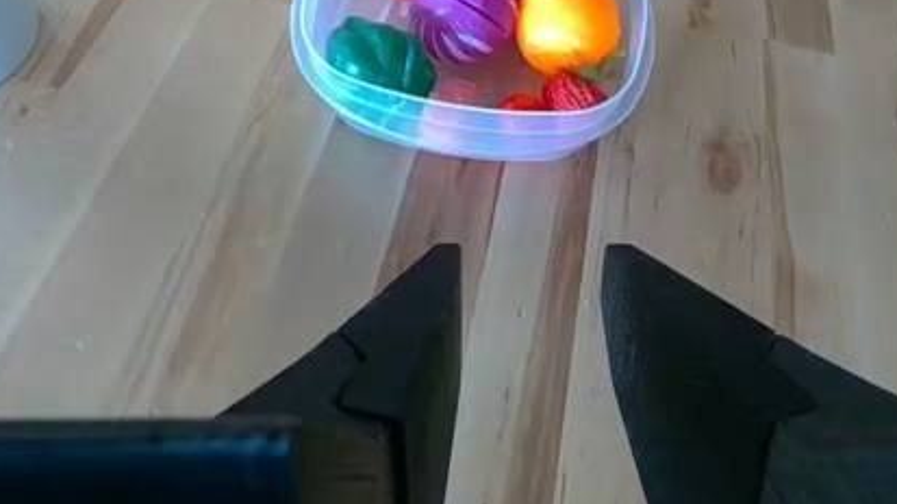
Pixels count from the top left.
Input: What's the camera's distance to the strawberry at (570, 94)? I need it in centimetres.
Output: The camera sees the strawberry at (570, 94) at a depth of 32 cm.
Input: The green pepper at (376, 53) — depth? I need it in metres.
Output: The distance between the lens and the green pepper at (376, 53) is 0.32 m.
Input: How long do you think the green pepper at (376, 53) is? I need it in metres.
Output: The estimated length of the green pepper at (376, 53) is 0.05 m.
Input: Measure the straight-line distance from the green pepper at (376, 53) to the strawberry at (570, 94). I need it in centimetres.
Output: The distance of the green pepper at (376, 53) from the strawberry at (570, 94) is about 9 cm.
